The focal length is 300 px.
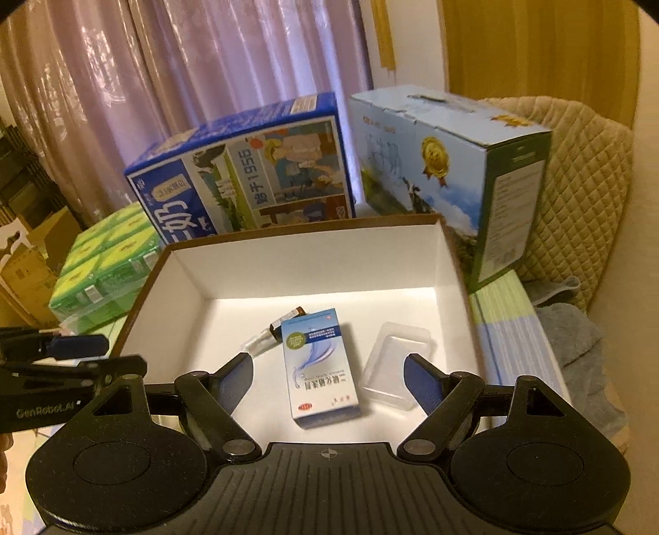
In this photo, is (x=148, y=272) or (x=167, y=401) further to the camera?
(x=148, y=272)

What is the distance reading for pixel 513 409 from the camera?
0.07 metres

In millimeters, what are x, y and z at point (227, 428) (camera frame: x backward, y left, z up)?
(-64, 24, -34)

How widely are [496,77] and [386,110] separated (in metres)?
0.23

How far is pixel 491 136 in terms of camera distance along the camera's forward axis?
9.24 inches

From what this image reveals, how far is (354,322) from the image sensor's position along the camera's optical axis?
378 millimetres

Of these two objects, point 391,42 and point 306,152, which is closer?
point 306,152

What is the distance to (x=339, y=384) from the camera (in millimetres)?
284

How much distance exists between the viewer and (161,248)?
42.3 centimetres

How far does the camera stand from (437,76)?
408mm

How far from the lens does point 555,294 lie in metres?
0.51

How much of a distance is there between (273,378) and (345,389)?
0.10 meters

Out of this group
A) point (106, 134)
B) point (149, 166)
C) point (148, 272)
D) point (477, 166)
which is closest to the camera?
point (477, 166)

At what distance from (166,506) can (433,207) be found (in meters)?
0.37

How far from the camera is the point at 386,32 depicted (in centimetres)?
56.7

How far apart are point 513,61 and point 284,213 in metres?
0.45

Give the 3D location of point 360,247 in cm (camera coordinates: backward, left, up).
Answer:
(-34.9, -3.6, 4.3)

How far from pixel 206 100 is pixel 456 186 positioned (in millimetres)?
1206

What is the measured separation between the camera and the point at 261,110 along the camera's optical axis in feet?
1.10

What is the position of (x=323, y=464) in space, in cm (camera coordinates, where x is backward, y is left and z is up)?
(-5.3, 0.1, -3.5)

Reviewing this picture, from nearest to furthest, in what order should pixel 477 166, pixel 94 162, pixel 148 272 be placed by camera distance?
pixel 477 166, pixel 148 272, pixel 94 162

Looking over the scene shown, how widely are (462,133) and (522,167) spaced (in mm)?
77

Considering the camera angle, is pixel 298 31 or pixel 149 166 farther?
pixel 298 31
